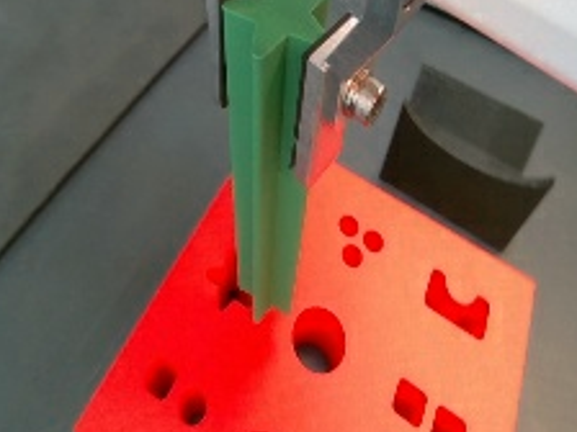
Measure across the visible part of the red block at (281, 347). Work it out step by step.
Actual size ≈ 26.1 cm
Endpoints: (127, 347), (524, 347)
Apparent size = 524 − 127 = 397 px
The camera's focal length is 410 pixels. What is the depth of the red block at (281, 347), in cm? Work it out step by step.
Distance from the camera = focal length × actual size ÷ apparent size = 410 × 26.1 ÷ 397 = 27.0 cm
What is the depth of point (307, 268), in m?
0.289
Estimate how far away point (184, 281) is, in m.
0.284
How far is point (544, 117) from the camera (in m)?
0.428
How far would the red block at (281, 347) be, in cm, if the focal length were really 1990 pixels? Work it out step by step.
Distance from the camera = focal length × actual size ÷ apparent size = 1990 × 26.1 ÷ 397 = 130.8 cm
